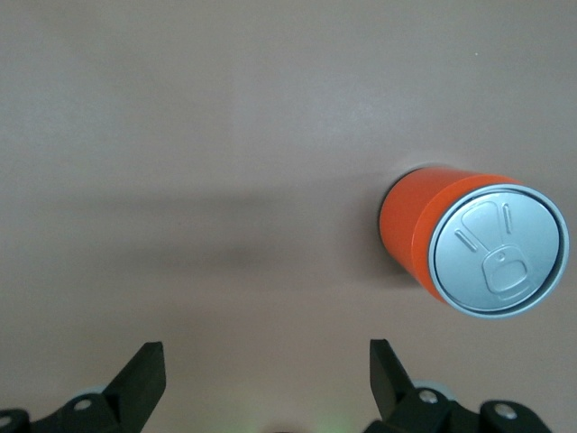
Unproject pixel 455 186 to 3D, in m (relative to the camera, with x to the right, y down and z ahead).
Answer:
(0.201, -0.039, 0.423)

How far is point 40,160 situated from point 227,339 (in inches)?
17.73

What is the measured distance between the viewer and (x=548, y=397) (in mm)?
672

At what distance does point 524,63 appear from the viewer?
1.806 ft

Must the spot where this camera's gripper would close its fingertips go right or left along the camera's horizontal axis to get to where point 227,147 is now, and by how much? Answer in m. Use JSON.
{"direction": "left", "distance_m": 0.094}

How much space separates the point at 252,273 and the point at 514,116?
513mm

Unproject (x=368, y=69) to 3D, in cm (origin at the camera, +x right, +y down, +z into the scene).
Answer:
(12.4, -23.7, 55.5)

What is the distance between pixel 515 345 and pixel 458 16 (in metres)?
0.589

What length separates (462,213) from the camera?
40.1 cm

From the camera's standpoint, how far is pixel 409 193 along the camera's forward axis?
50.8cm

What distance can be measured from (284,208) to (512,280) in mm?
346

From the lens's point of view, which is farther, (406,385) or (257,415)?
(257,415)

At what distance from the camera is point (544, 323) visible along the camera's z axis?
2.105 ft

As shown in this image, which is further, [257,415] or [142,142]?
[257,415]

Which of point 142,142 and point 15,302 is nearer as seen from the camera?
point 142,142

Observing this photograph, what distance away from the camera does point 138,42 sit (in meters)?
0.545

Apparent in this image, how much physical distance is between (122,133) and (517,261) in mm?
605

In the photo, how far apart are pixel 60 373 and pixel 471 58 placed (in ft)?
3.034

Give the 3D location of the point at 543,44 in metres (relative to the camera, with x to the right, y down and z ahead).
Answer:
(0.397, -0.273, 0.545)

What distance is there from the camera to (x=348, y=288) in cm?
63.0

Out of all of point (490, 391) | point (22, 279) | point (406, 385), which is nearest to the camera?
point (406, 385)

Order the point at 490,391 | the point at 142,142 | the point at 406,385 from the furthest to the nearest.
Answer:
the point at 490,391 → the point at 142,142 → the point at 406,385

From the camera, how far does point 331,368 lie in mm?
664

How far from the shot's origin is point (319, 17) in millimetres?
539

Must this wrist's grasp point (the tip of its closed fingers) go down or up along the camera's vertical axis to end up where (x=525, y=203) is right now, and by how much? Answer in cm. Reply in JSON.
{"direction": "up", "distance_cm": 7.7}

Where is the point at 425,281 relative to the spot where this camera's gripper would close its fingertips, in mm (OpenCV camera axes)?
(183, 22, 282)

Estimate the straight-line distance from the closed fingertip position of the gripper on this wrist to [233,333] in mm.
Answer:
518
